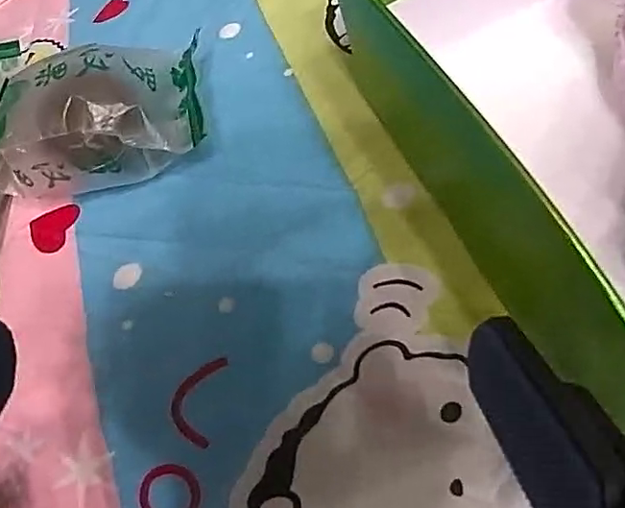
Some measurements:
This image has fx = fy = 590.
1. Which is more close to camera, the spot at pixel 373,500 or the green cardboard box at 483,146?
The green cardboard box at 483,146
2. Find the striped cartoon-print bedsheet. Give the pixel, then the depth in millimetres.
148,302, 223 mm
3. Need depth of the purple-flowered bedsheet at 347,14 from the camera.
Purple-flowered bedsheet not visible
